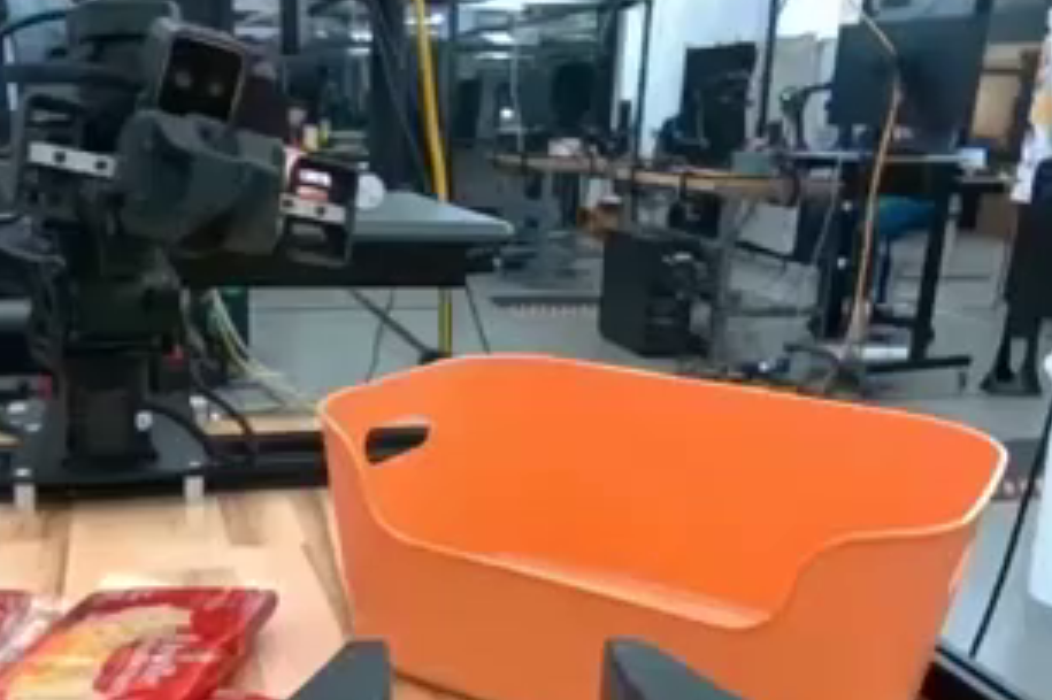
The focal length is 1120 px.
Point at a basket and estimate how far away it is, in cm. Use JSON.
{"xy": [691, 536], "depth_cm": 57.6}
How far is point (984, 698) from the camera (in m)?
0.467
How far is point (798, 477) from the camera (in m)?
0.543
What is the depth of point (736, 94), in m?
4.648
